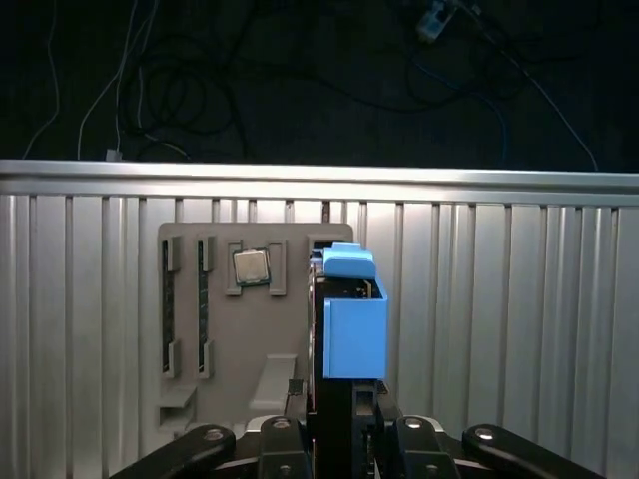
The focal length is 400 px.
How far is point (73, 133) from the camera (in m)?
1.25
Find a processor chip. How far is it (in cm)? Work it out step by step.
Position in the image: (252, 268)
Opposite edges: (249, 249), (253, 285)
Apparent size = sqrt((253 - 249)^2 + (285 - 249)^2) = 36 px
True size ≈ 3.7 cm
Distance from the camera = focal length * true size / apparent size = 400 * 3.7 / 36 = 41.1 cm
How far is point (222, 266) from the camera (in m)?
0.42
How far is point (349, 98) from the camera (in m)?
1.25
